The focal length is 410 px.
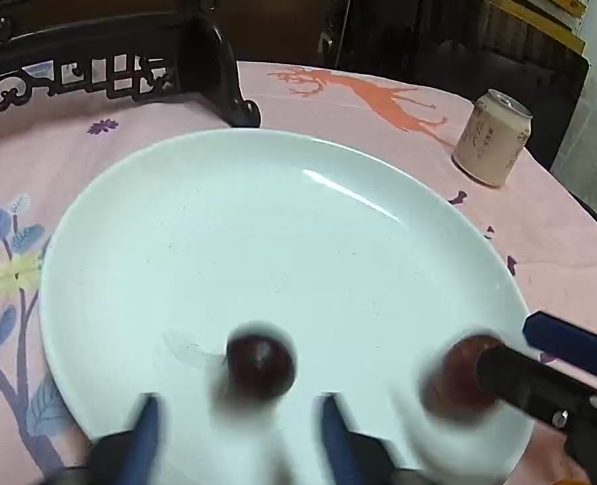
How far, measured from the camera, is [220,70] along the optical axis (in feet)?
1.104

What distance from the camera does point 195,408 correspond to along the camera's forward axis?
0.508 feet

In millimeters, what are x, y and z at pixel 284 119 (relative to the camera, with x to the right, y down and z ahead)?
(-11, -121, 389)

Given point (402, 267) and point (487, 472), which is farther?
point (402, 267)

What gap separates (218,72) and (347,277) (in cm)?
22.2

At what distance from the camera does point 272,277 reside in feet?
0.727

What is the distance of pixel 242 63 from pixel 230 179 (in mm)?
292

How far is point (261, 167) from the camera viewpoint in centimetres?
27.6

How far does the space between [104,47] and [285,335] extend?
270mm

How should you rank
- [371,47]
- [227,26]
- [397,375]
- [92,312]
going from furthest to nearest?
[371,47]
[227,26]
[397,375]
[92,312]

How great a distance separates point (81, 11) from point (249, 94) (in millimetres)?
731

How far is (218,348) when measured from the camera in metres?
0.180

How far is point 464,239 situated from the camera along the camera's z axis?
0.261 metres

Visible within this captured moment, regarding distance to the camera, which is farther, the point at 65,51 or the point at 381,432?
the point at 65,51

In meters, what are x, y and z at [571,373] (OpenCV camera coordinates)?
(0.199, 0.083, 0.234)

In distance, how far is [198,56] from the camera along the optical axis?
1.118ft

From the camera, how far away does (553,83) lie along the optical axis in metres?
1.373

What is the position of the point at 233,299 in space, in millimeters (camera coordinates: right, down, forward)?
(-32, 28, 203)

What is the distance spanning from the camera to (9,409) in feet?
0.429

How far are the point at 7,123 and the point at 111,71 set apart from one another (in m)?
0.107

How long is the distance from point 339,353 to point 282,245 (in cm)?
7.6

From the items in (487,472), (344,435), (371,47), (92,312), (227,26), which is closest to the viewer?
(344,435)

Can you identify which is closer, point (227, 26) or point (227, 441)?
point (227, 441)
